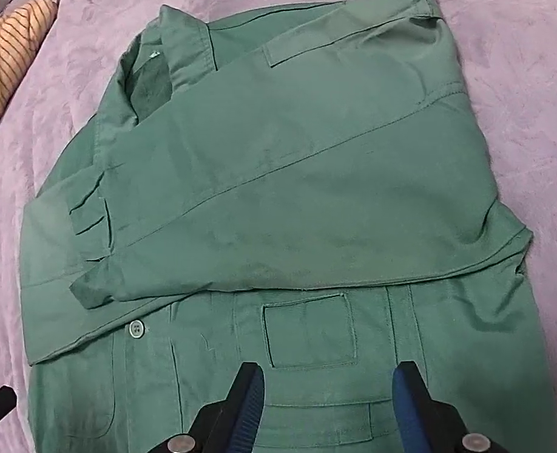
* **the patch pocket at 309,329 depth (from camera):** 22 cm
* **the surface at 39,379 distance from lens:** 36 cm
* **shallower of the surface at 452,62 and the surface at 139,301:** The surface at 452,62
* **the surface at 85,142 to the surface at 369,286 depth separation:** 18 cm
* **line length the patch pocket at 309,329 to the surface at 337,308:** 2 cm
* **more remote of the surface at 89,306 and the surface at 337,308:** The surface at 89,306
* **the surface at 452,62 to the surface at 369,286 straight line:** 15 cm
